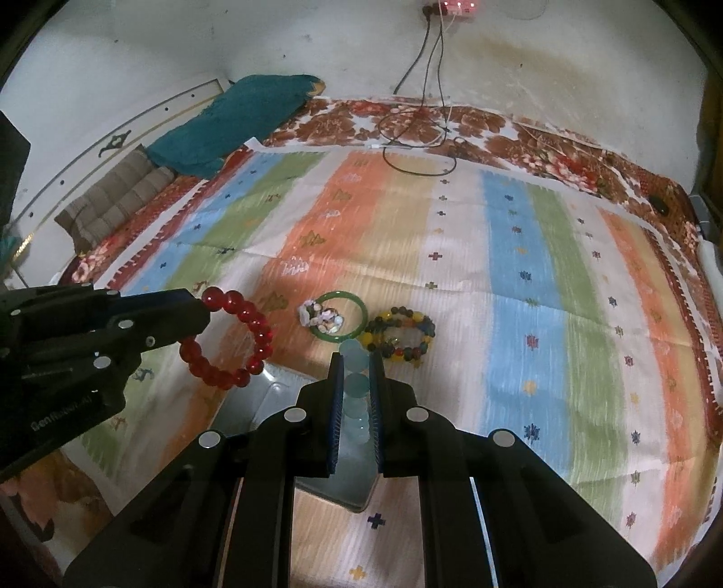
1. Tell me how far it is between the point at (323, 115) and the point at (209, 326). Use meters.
Straight-line distance, the point at (323, 115) to the point at (209, 326): 0.800 m.
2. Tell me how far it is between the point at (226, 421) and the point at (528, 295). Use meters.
Straight-line distance, the point at (226, 421) to the point at (528, 295): 0.391 m.
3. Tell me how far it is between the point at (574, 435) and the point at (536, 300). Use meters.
Straight-line distance, the point at (574, 435) to the point at (536, 300): 0.192 m.
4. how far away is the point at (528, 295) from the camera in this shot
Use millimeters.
From the lens, the point at (528, 295) is about 338 mm away.
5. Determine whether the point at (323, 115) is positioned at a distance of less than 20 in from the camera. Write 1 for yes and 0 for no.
0
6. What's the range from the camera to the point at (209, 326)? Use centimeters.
The z-distance from the camera to the point at (209, 326) is 32.8 cm.
